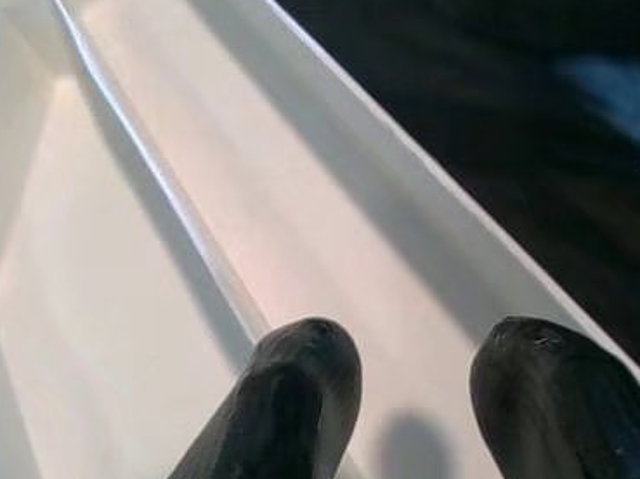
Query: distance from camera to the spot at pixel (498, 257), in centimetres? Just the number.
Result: 13.4
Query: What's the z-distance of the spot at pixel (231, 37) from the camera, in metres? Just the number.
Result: 0.209
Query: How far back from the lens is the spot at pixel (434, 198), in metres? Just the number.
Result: 0.147
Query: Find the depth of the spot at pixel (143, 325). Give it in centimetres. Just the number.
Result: 16.7
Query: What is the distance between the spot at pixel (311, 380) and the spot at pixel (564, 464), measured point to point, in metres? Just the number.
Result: 0.028
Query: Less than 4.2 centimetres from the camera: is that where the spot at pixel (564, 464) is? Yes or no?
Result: No
